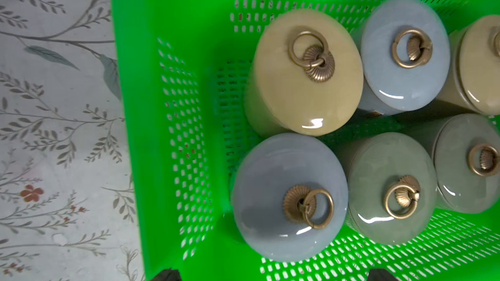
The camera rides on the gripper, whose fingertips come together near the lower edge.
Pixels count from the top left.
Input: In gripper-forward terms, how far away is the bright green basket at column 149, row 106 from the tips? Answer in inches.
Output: Roughly 2.0 in
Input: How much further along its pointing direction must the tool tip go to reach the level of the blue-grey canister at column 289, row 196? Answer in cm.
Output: Roughly 4.0 cm
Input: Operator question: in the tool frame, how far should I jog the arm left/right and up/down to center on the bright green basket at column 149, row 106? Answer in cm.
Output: Left: 6.9 cm / up: 6.2 cm
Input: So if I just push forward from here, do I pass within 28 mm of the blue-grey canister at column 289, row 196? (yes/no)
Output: Yes
